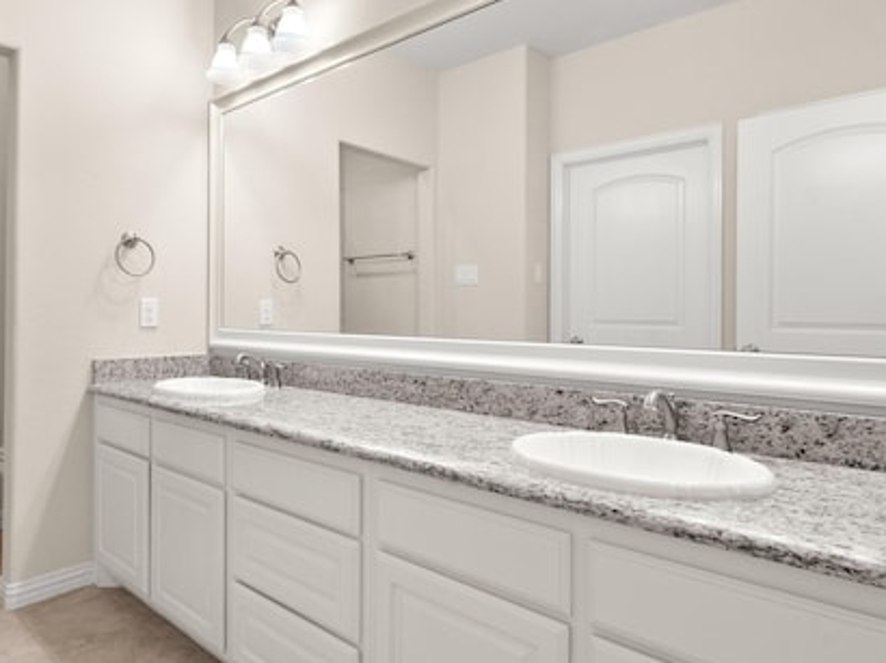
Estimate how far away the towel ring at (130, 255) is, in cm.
252.1
